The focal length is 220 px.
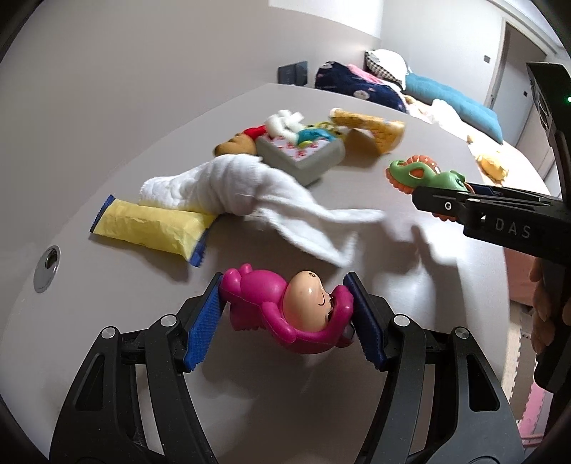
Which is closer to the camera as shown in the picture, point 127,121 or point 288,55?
point 127,121

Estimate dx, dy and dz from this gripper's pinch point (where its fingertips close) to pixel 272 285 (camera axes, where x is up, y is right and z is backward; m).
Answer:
(0.009, -0.006, 0.036)

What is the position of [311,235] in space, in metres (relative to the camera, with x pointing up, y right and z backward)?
(-0.004, 0.014, -0.121)

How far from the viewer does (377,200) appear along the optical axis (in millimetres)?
202

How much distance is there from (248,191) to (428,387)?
0.187 metres

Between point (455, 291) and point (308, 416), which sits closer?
point (308, 416)

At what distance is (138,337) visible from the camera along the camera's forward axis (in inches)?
2.56

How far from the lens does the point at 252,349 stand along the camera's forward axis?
118 mm

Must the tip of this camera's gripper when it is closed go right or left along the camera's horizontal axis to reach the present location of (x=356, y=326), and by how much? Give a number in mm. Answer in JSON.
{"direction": "right", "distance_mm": 32}

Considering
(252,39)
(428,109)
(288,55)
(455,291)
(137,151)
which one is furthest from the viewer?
(428,109)

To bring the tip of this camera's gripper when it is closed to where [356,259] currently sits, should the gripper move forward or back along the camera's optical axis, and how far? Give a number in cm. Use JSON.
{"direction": "forward", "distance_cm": 3.0}

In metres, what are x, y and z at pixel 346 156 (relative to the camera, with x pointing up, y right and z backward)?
(0.086, 0.072, -0.250)

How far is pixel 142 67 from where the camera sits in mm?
192

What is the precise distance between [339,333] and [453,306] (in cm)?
12.3

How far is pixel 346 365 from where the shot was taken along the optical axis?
112 millimetres

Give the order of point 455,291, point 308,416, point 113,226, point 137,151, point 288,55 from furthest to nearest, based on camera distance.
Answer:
point 288,55, point 137,151, point 113,226, point 455,291, point 308,416

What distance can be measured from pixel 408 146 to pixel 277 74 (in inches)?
16.12

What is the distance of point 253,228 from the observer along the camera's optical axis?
17.8 centimetres

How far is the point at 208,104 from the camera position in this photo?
346 mm

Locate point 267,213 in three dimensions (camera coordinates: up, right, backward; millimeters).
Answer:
(8, -11, -129)

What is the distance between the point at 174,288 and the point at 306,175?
145 millimetres

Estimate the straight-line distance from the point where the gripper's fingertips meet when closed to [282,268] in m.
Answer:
0.026

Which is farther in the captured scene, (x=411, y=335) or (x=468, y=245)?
(x=468, y=245)

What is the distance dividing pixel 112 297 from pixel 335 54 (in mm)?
1123

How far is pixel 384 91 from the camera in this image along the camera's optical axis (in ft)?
1.726

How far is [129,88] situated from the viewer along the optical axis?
0.193 meters

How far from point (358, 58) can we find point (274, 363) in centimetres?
167.2
